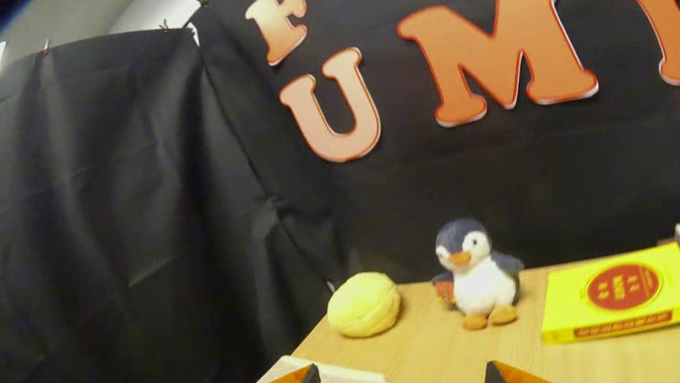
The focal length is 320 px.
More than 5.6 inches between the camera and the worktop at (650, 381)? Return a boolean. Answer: true
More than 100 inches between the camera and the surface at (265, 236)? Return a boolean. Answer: false
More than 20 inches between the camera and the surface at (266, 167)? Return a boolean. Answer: true
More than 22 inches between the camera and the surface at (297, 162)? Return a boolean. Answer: true
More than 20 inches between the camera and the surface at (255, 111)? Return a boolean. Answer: true
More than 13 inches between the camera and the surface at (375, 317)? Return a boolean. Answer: true
